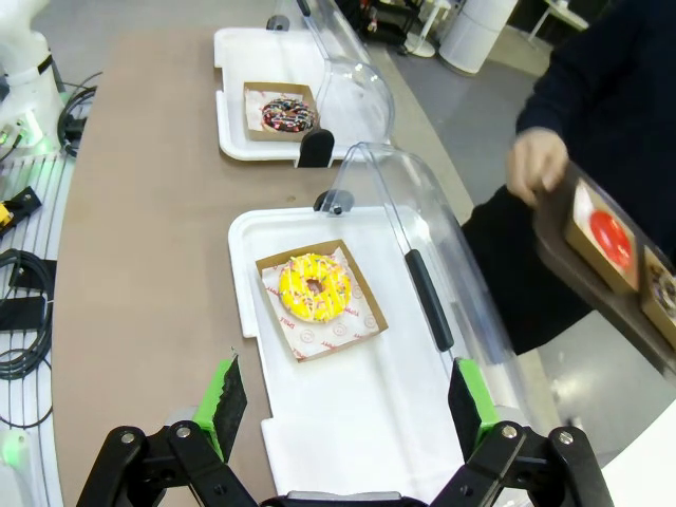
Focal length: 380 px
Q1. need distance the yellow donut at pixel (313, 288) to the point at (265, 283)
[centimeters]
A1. ~6.1 cm

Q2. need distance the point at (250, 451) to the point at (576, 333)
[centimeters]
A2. ~210.2 cm

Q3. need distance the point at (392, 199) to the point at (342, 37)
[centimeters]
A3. ~32.5 cm

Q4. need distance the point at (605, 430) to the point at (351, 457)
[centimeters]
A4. ~200.3 cm

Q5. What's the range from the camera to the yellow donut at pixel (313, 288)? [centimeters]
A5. The camera is 48.1 cm from the yellow donut at pixel (313, 288).

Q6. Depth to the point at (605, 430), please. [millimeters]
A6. Approximately 1594 mm.

